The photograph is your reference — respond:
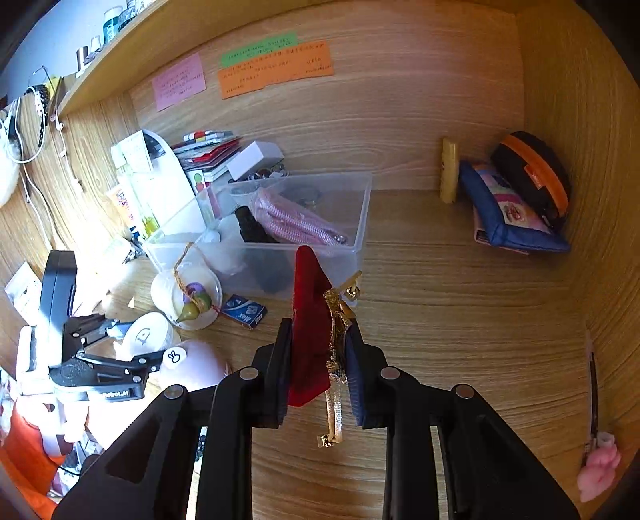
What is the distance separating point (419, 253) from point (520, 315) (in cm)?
13.9

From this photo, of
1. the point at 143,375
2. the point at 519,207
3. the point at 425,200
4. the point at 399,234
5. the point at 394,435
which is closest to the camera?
the point at 394,435

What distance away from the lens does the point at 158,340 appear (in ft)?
0.64

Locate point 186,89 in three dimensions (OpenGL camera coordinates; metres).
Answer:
(-0.259, 0.352, -0.348)

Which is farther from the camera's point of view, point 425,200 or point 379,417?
point 425,200

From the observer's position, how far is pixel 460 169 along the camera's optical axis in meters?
0.31

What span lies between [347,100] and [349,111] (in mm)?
20

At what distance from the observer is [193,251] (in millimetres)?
232

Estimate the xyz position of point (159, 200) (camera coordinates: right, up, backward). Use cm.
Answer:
(-29.8, 12.5, -39.1)

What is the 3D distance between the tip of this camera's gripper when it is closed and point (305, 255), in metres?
0.04

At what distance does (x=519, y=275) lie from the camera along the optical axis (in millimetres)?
214

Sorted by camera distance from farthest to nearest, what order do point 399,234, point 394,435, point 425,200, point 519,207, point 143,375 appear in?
point 425,200 → point 399,234 → point 519,207 → point 143,375 → point 394,435

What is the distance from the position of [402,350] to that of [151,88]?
0.65 metres

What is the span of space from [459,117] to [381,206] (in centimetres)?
20.3

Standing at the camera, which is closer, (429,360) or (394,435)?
(394,435)

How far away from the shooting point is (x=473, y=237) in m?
0.28

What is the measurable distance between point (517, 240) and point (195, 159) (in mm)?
450

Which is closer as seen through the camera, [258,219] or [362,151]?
[258,219]

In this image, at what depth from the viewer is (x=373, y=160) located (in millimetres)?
384

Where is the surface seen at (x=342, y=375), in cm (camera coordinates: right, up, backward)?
(1.2, -5.1, -10.8)

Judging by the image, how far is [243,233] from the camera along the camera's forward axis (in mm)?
222

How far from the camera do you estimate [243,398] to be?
0.06 m

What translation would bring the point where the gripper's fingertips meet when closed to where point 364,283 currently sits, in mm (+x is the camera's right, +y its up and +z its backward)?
(49, 18, -125)

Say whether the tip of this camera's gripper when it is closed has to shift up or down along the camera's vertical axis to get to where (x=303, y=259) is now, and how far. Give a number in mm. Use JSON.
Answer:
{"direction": "up", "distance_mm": 40}

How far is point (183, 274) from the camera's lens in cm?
21.3

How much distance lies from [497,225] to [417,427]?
0.789ft

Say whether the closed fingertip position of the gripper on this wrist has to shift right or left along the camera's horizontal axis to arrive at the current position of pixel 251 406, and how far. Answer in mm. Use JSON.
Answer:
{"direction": "left", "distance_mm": 21}
